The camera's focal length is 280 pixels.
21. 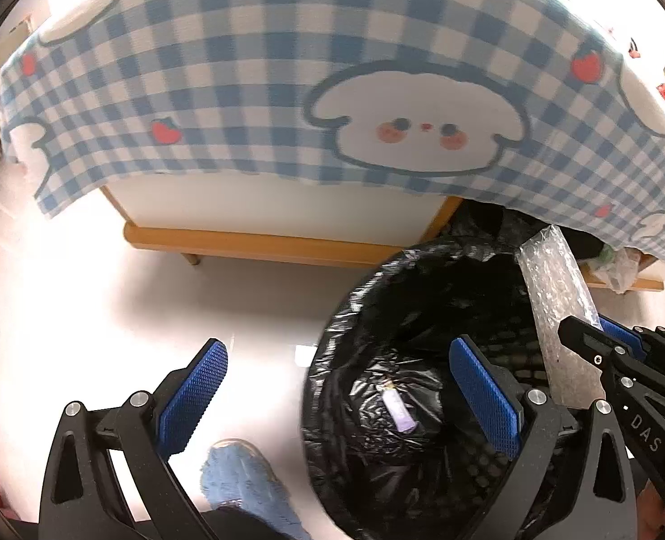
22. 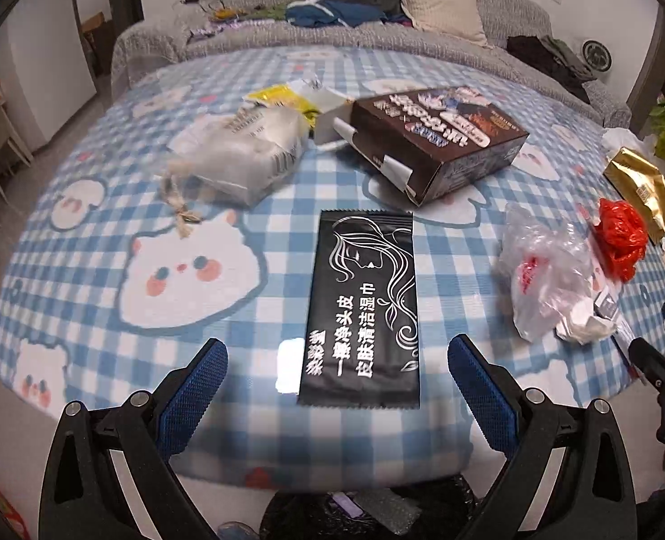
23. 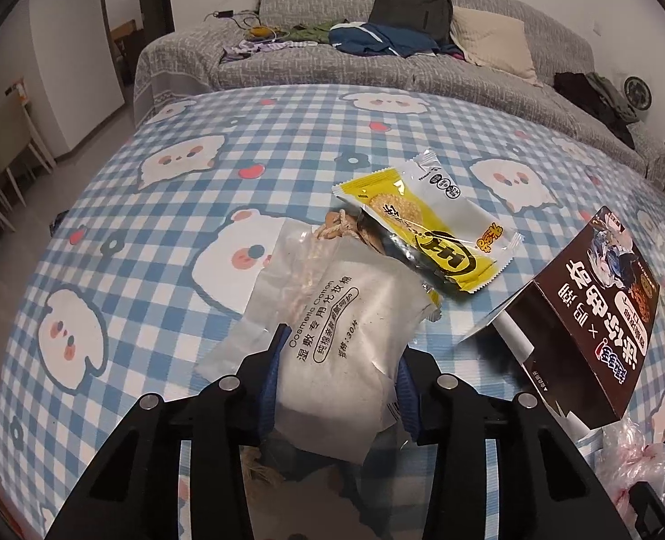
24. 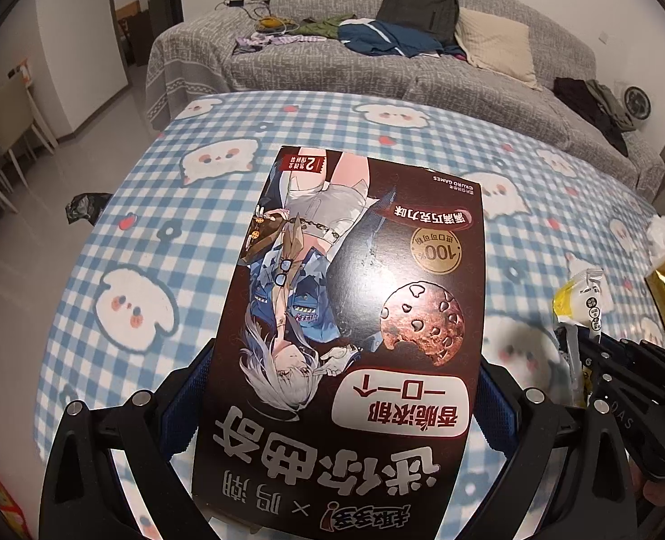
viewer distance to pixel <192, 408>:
0.075 m
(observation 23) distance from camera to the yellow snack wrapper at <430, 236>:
0.161 m
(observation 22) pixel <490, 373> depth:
0.078 m
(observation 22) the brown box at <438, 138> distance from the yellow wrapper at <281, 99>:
0.171 m
